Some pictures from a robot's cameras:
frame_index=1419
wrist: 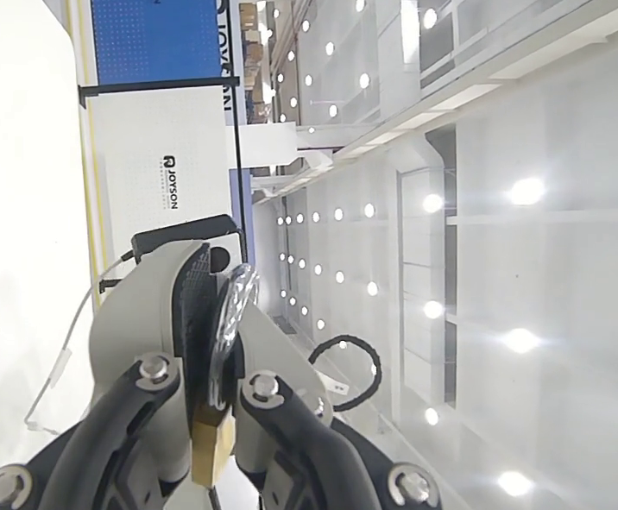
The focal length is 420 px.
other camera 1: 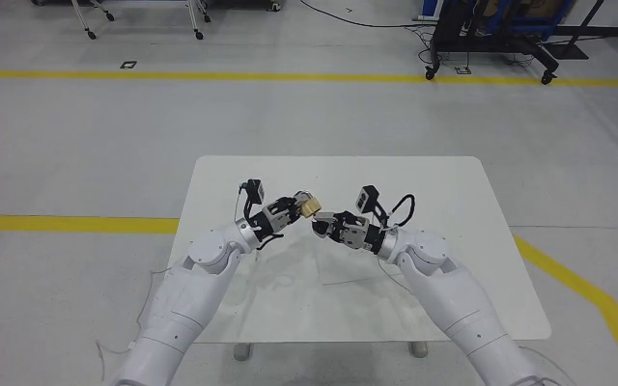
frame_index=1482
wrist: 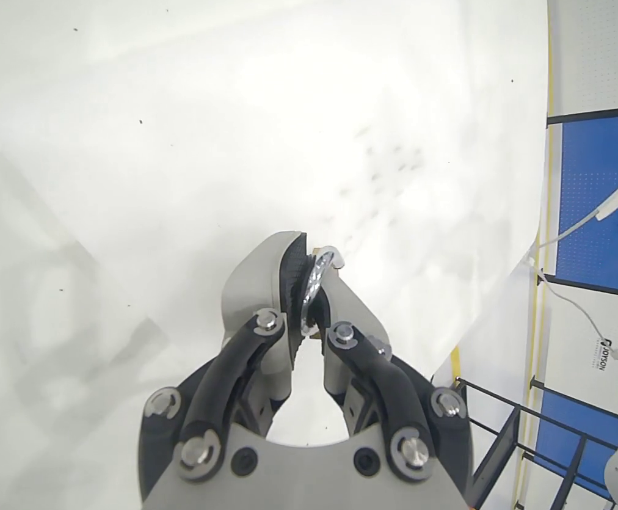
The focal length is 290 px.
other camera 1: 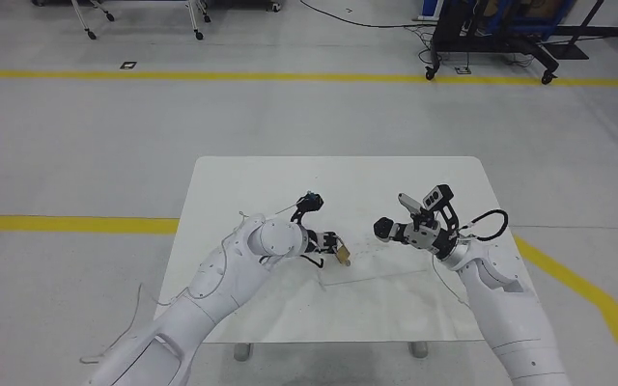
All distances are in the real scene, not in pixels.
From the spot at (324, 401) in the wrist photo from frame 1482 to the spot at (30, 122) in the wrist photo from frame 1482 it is 0.22 m.
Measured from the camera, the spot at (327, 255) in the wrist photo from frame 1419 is 8.57 m away.
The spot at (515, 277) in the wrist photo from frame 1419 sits 5.65 m from the camera.
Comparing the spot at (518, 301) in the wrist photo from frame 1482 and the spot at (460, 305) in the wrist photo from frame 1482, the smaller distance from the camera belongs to the spot at (460, 305) in the wrist photo from frame 1482.
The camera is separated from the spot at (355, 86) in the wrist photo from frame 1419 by 7.73 m.
